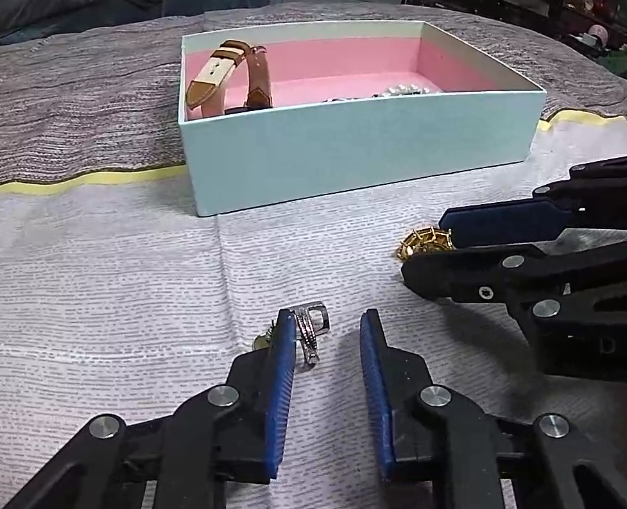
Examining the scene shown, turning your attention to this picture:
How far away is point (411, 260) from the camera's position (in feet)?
0.473

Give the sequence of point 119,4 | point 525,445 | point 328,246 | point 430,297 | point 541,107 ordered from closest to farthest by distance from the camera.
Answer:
1. point 525,445
2. point 430,297
3. point 328,246
4. point 541,107
5. point 119,4

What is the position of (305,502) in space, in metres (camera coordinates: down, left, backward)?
(0.068, 0.003, -0.093)

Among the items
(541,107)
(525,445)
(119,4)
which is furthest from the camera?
(119,4)

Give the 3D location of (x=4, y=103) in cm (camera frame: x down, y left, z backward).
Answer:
(-12.6, 27.8, -25.2)

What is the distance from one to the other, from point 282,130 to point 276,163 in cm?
1.6

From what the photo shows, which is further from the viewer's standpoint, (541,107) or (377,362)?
(541,107)

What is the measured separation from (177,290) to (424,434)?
0.104 m

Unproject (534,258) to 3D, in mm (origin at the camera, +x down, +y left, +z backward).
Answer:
(2, -65, -104)

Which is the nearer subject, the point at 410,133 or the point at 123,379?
the point at 123,379

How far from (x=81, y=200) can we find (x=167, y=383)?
119mm

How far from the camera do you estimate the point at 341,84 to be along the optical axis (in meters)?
0.287

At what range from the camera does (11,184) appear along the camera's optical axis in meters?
0.183

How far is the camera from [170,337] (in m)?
0.129

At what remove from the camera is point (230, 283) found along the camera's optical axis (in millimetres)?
149

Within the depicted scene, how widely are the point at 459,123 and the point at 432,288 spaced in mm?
93

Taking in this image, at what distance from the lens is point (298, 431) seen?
10.9 cm

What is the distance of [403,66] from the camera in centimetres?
30.5

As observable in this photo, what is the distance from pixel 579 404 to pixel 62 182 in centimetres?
26.8

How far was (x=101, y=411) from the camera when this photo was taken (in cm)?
10.6

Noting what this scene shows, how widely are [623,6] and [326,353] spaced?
5.152 meters

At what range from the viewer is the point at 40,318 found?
0.126 metres

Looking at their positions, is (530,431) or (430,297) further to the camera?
(430,297)
